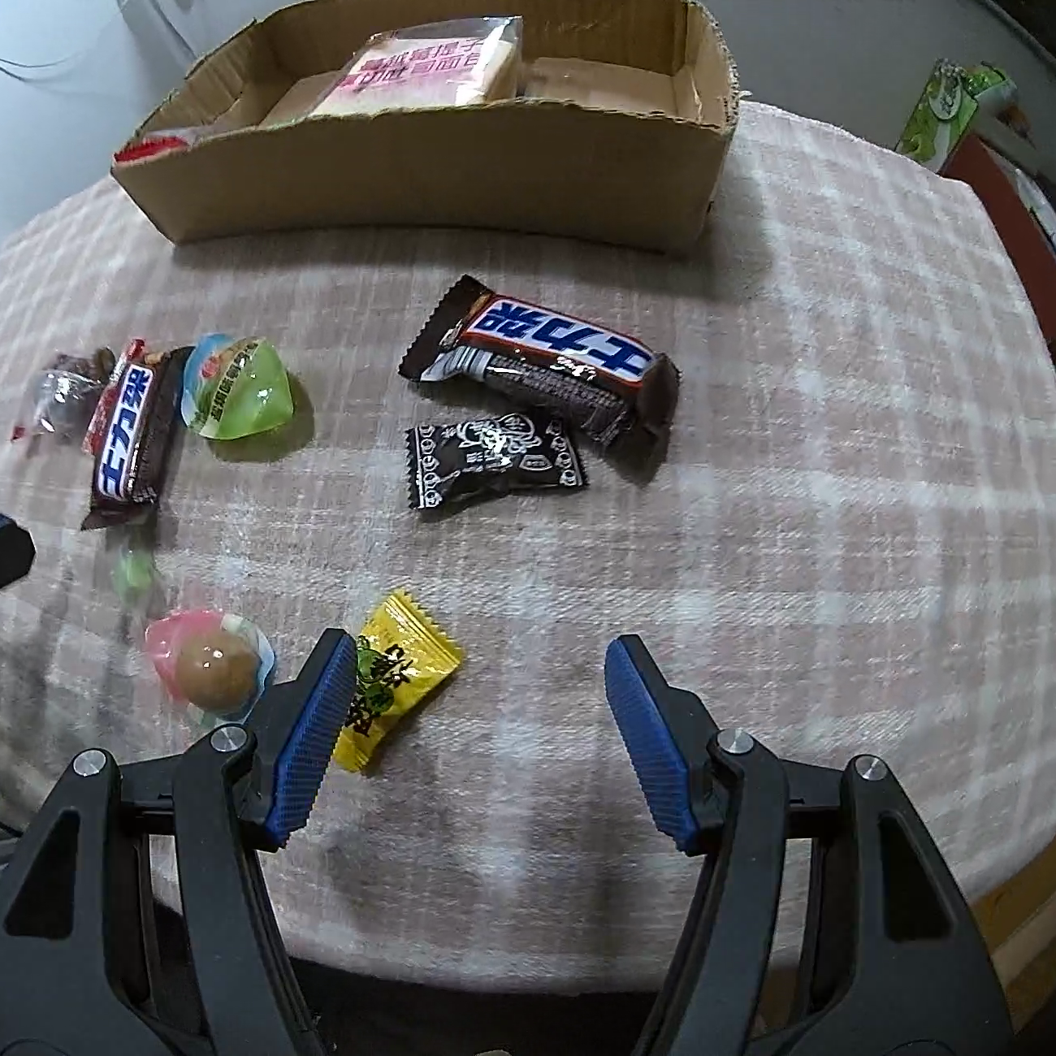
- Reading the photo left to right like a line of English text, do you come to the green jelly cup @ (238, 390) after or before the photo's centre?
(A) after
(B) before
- B
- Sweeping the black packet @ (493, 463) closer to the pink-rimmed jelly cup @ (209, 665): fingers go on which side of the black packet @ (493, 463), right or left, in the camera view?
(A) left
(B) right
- B
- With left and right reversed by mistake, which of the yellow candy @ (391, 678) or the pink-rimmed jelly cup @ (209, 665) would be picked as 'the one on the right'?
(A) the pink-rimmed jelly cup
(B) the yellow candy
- A
